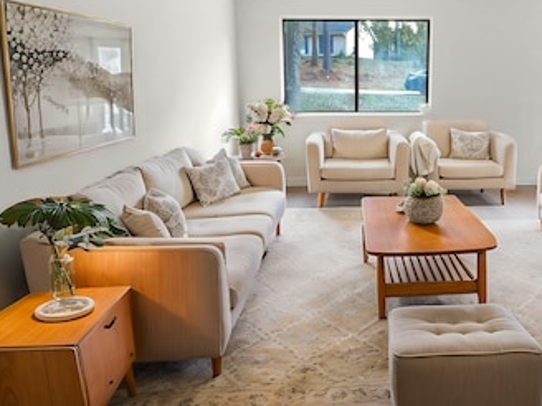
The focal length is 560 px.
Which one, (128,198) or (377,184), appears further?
(377,184)

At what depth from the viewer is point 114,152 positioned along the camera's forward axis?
12.7 feet

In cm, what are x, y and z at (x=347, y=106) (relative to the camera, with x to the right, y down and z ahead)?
(101, -127, 723)

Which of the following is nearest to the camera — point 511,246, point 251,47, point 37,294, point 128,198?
point 37,294

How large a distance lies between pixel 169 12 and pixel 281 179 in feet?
5.46

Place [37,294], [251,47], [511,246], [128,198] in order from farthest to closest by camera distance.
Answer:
[251,47], [511,246], [128,198], [37,294]

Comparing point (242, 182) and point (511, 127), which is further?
point (511, 127)

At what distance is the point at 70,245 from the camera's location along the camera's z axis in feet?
7.97

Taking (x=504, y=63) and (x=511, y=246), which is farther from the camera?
(x=504, y=63)

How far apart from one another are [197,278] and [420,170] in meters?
3.59

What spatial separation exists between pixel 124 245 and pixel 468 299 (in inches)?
83.1

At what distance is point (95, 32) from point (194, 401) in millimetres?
2167

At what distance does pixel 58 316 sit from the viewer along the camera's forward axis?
2368mm

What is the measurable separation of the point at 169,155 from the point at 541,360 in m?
3.19

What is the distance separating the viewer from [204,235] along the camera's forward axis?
3.67 metres

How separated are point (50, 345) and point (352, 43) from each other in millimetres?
5783

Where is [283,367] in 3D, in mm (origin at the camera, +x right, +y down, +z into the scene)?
(78, 827, 2925)

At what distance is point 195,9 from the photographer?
17.9ft

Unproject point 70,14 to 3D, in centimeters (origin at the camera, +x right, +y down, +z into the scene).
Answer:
(-104, -101, 318)

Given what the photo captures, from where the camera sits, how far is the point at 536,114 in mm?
6716

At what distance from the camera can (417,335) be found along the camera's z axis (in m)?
2.26

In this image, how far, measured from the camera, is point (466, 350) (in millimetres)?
2083

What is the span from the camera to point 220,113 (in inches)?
253
